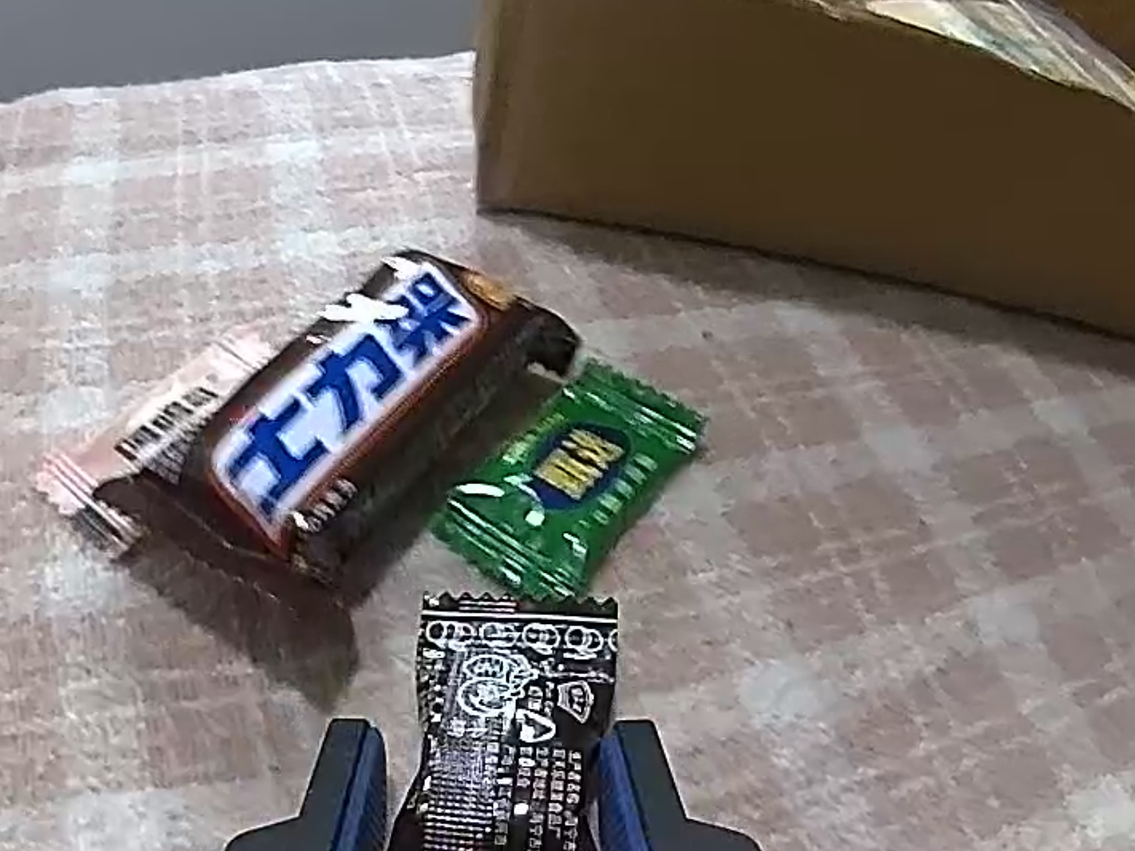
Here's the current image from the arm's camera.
Operator: Where along the depth axis is the chocolate bar at pixel [514, 685], counting from the camera?
Robot: around 128 mm
Operator: Where along the depth axis is the green packet at pixel [541, 511], counting from the camera?
Robot: around 153 mm
Operator: Where along the depth axis is the cardboard box, counting from the camera?
Robot: around 179 mm
Operator: What's the grasp width for the green packet at pixel [541, 511]?
Robot: around 23 mm
Operator: Between the chocolate bar at pixel [514, 685] and the cardboard box at pixel [639, 94], how far is it?
Robot: around 118 mm
